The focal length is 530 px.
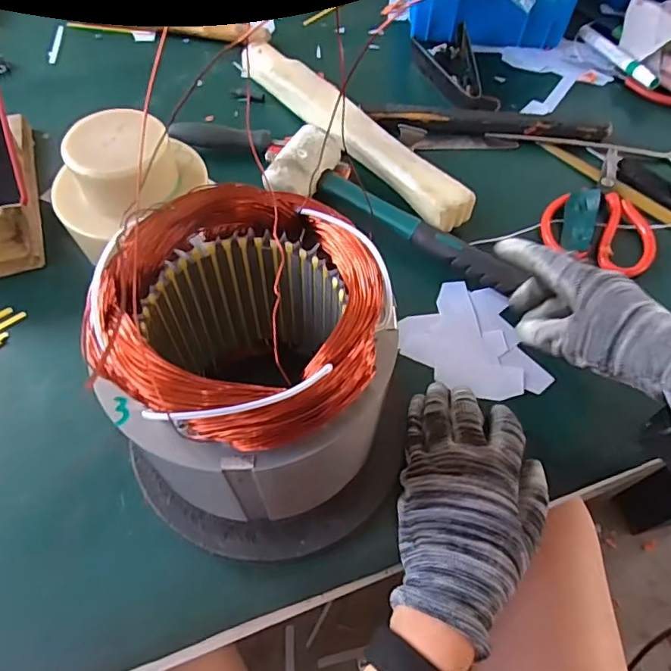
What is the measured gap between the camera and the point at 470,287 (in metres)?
0.469

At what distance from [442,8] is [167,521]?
2.018 feet

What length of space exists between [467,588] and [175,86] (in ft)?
1.879

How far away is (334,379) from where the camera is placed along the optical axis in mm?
249

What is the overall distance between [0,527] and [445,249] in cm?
39.3

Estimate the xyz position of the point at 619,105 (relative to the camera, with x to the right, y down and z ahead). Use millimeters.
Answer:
(326, -264, 610)

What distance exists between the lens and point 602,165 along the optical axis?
0.541 meters

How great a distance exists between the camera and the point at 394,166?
493 mm

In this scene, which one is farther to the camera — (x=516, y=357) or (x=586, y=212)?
(x=586, y=212)

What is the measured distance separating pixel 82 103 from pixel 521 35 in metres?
0.514

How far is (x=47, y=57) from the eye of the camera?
0.624 m

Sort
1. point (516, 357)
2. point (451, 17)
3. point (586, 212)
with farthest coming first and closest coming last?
point (451, 17) → point (586, 212) → point (516, 357)

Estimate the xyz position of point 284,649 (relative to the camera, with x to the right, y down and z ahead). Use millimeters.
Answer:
(-90, 552, 933)

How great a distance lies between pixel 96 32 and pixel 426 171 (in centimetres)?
46.4

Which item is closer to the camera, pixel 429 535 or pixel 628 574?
pixel 429 535

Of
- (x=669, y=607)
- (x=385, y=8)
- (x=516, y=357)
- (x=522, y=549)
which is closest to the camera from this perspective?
(x=522, y=549)

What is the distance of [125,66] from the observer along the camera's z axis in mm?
619

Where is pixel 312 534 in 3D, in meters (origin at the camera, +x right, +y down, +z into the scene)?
(-0.015, 0.130, 0.346)

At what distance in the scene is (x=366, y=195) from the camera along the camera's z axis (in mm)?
487

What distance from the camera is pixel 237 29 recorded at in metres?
0.636

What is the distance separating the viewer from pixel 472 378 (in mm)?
420

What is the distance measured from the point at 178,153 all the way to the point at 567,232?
350 mm
